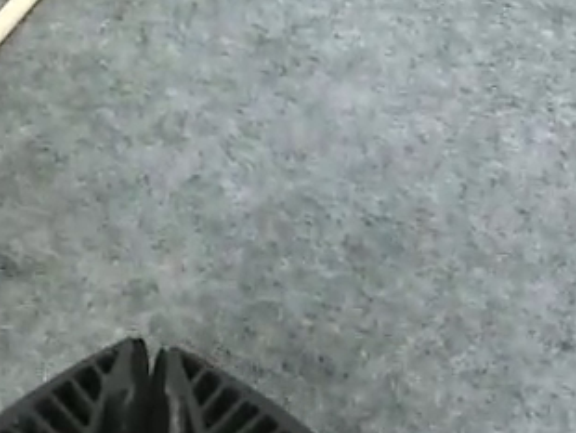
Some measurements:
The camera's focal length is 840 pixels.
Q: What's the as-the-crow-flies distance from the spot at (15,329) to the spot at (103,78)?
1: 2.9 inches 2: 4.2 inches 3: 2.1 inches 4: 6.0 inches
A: 1
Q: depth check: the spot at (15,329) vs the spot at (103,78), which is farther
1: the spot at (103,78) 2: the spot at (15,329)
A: 1
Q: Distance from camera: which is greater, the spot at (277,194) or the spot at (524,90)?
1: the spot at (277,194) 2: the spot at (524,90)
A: 2
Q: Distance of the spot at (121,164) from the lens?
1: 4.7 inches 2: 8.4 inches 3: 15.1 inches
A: 2
